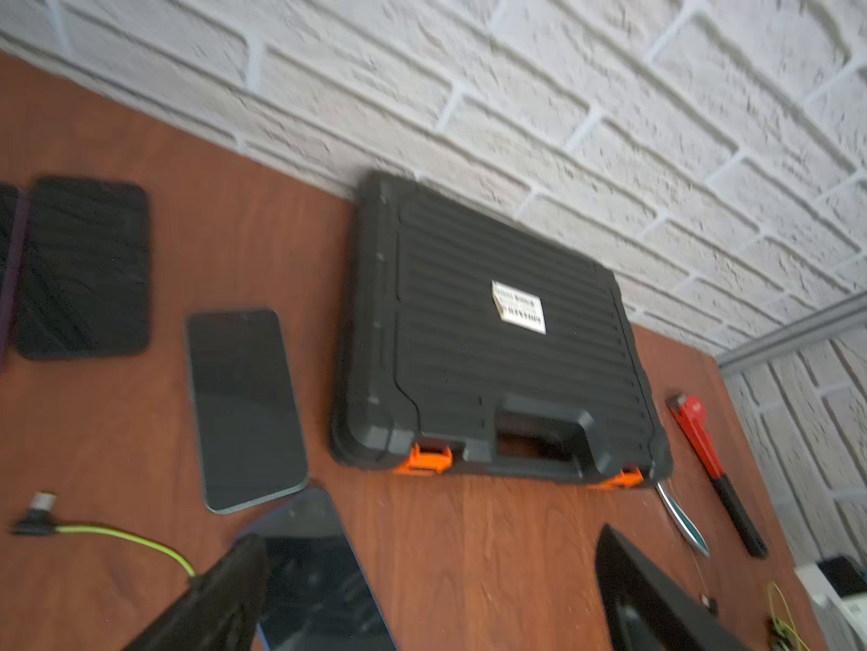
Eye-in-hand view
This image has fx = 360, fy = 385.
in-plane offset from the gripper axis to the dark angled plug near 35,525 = left by 23 cm and down by 10 cm
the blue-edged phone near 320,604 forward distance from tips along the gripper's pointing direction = 9 cm
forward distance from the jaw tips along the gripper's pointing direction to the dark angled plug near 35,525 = 8 cm
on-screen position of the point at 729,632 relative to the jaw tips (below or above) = below
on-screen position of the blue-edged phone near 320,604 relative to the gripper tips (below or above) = below
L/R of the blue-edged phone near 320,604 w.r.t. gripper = left
